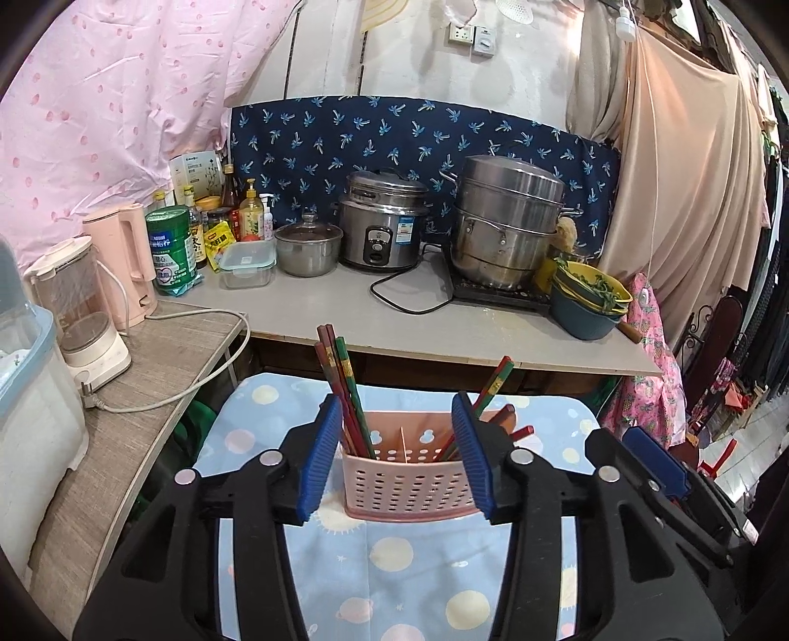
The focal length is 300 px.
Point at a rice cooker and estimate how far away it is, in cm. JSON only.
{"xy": [385, 222], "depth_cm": 74.7}
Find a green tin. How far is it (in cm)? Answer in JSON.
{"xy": [170, 247], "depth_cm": 55.0}
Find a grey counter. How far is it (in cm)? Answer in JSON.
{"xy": [444, 321], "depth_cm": 67.6}
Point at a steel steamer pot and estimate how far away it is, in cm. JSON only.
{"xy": [508, 222], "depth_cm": 64.2}
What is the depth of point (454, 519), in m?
0.324
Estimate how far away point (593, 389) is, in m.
0.799
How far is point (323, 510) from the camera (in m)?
0.319
